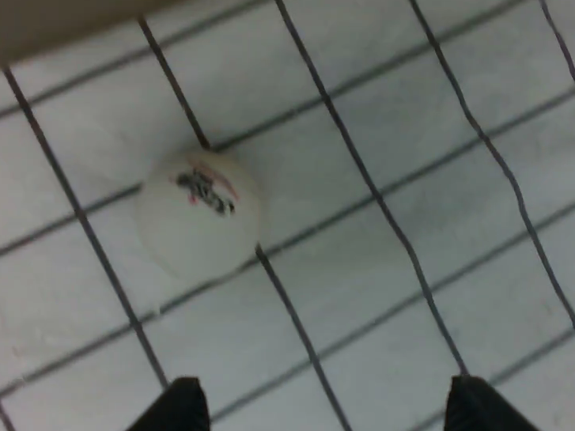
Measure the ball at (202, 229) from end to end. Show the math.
Physical span ≈ 3.9 cm
Endpoints: (185, 154), (214, 277)
Span in pixels = √((214 − 185)² + (277 − 154)²) = 126 px
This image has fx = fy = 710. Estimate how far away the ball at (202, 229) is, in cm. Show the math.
Distance from the camera = focal length × physical span / span in pixels = 710 × 3.9 / 126 = 22.0 cm
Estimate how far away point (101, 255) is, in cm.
24.0
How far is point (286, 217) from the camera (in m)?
0.26
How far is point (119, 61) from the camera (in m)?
0.25
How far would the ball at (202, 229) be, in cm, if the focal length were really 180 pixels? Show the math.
Distance from the camera = focal length × physical span / span in pixels = 180 × 3.9 / 126 = 5.6 cm
